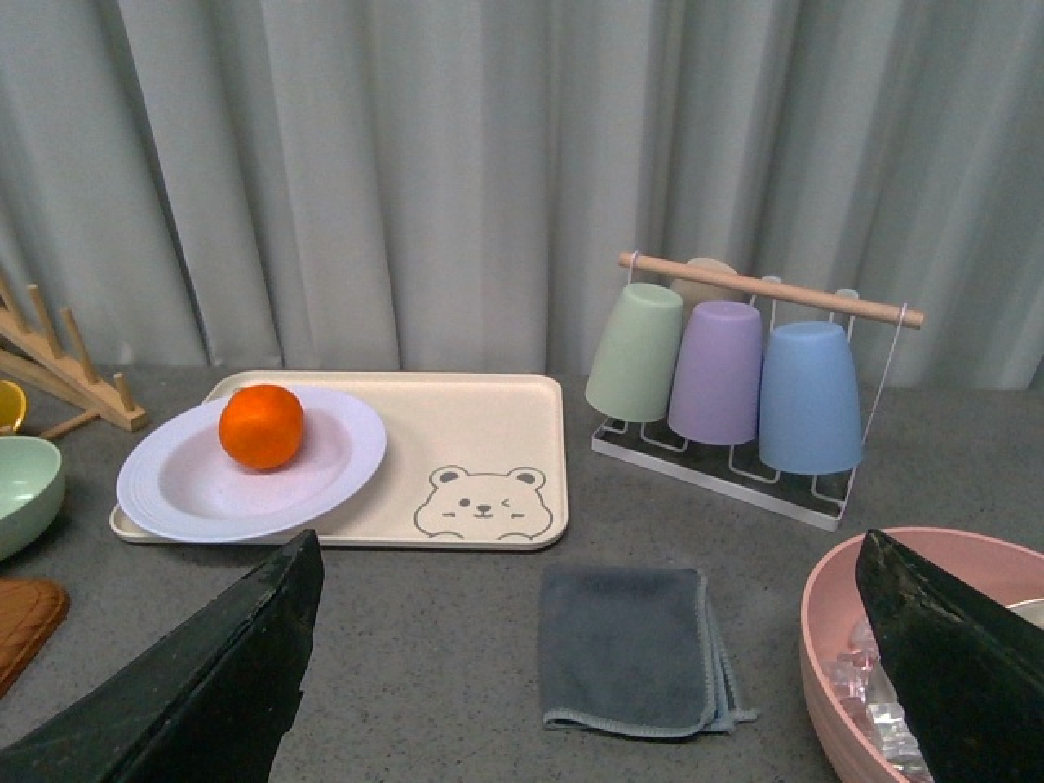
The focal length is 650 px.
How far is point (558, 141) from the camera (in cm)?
67.2
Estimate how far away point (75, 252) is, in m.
0.709
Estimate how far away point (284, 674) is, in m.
0.087
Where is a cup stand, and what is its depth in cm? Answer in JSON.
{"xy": [713, 472], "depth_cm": 60.3}
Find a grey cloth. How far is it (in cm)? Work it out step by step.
Location: (628, 645)
Opposite edges: (539, 652), (725, 652)
Size in pixels = 725 - 539 = 186 px
Real size ≈ 12.4 cm
Distance from the camera = focal length · real size / size in pixels = 650 · 12.4 / 186 = 43.3 cm
